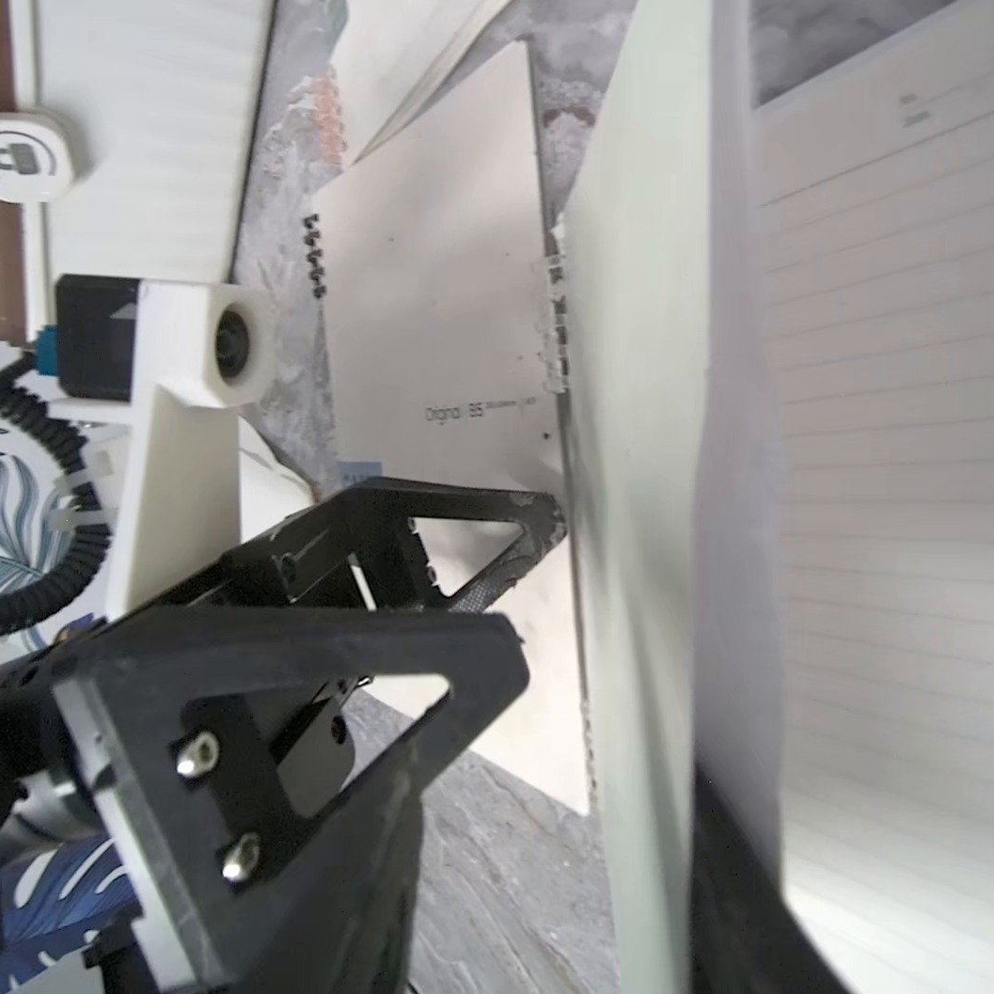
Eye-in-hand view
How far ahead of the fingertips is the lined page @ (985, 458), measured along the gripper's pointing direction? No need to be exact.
Something like 5 cm.

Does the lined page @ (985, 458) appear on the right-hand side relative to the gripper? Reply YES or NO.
YES.

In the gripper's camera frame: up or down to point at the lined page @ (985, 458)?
It's up.

